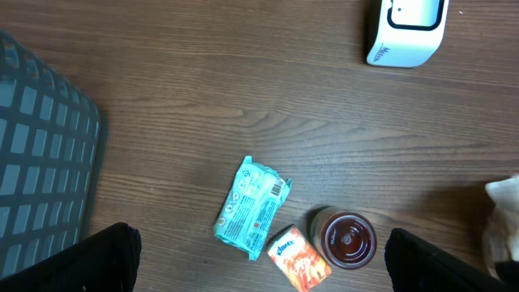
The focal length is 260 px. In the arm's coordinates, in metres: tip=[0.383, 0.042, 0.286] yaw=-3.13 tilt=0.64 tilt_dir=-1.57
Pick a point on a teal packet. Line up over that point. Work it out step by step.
Teal packet: pixel (260, 190)
Spot straight below the gripper: (257, 207)
Offset right in the image ≈ 0.004 m
Offset up in the image ≈ 0.024 m
Image right, in the arm's axes = (cos(yaw), sin(yaw)) = (cos(-3.13), sin(-3.13)) = (-1.000, -0.012)
Image up, in the arm's axes = (-sin(yaw), cos(yaw)) = (0.012, -1.000)
Move = offset right × image right + offset up × image up = 0.004 × (-1.000, -0.012) + 0.024 × (0.012, -1.000) = (-0.004, -0.024) m
Goal = tip + move = (0.383, 0.042) + (-0.004, -0.024) = (0.379, 0.018) m
Distance to move = √((-0.004)² + (-0.024)²) = 0.024 m
Lined up to begin with (within 0.02 m)? 0.024 ≥ 0.02, so no
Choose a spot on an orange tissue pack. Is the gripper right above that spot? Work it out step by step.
Orange tissue pack: pixel (293, 254)
Spot straight below the gripper: (257, 207)
Offset right in the image ≈ 0.047 m
Offset up in the image ≈ -0.060 m
Image right, in the arm's axes = (cos(yaw), sin(yaw)) = (cos(-3.13), sin(-3.13)) = (-1.000, -0.012)
Image up, in the arm's axes = (-sin(yaw), cos(yaw)) = (0.012, -1.000)
Move = offset right × image right + offset up × image up = 0.047 × (-1.000, -0.012) + (-0.060) × (0.012, -1.000) = (-0.048, 0.059) m
Goal = tip + move = (0.383, 0.042) + (-0.048, 0.059) = (0.335, 0.101) m
Distance to move = √((-0.048)² + 0.059²) = 0.076 m
Lined up (within 0.02 m)? 0.076 ≥ 0.02, so no
